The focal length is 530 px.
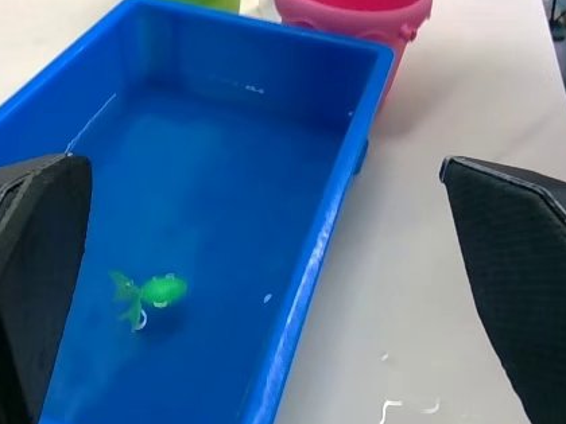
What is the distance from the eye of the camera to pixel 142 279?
0.901ft

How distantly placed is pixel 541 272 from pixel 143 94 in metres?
0.359

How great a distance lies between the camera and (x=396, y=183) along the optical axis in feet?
1.183

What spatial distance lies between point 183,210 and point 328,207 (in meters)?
0.111

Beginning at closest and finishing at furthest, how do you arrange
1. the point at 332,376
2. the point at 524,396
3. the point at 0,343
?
the point at 0,343 → the point at 524,396 → the point at 332,376

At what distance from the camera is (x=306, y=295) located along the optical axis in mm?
208

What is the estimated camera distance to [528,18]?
1.779 ft

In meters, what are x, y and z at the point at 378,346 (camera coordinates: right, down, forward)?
(0.048, 0.068, 0.275)

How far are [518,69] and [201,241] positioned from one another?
0.336 m

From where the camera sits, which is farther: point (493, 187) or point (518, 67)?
point (518, 67)

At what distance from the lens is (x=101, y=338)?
25.0cm

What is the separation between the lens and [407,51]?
0.480 meters

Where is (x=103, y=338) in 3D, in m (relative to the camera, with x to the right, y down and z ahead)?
(-0.087, 0.061, 0.250)

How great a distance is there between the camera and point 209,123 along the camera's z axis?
37.6 centimetres

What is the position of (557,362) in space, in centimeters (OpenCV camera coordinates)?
(3.6, 2.0, 7.3)

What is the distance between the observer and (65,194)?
7.9cm

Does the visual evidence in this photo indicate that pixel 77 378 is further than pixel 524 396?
Yes

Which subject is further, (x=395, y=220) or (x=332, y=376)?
(x=395, y=220)

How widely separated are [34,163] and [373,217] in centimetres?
27.4

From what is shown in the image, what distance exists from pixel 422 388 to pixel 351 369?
35 millimetres

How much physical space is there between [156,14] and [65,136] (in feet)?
0.363

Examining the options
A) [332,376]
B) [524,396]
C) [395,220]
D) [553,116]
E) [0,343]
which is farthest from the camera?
[553,116]

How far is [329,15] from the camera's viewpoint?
0.348 metres
